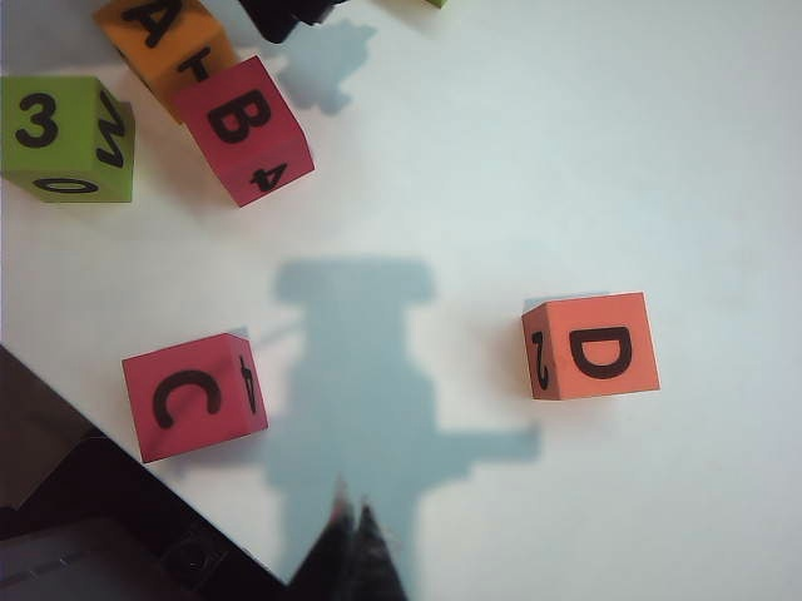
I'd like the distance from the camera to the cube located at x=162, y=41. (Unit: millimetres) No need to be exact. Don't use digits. three hundred one millimetres
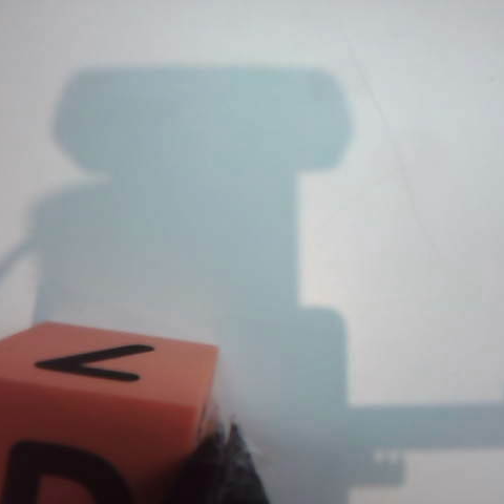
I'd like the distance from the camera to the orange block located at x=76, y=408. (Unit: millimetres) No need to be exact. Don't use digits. ninety millimetres
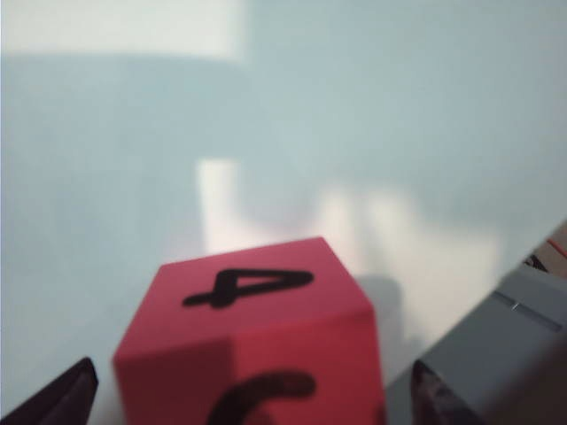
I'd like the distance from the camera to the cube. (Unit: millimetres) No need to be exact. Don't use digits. seventy-eight millimetres
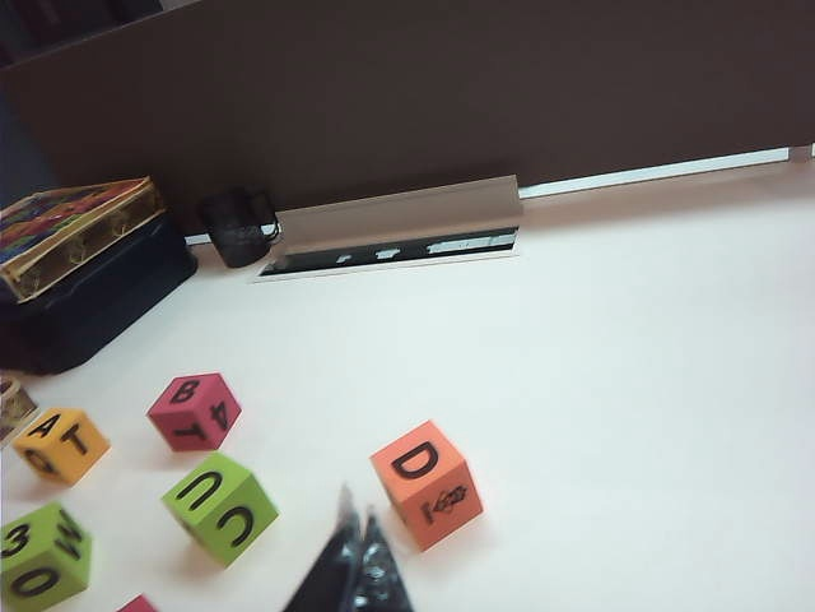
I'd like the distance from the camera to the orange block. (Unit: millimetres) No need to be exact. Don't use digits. three hundred sixty-five millimetres
